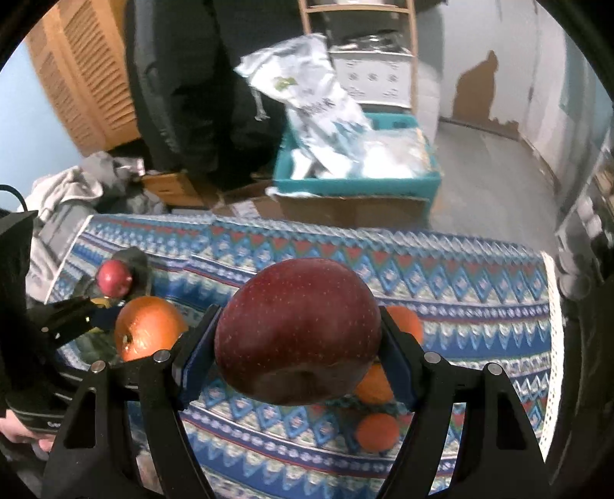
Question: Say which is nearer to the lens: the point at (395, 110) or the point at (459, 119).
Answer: point at (395, 110)

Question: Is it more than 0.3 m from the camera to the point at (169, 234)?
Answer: Yes

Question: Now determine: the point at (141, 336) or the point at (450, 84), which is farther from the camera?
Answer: point at (450, 84)

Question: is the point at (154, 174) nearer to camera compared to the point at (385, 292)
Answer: No

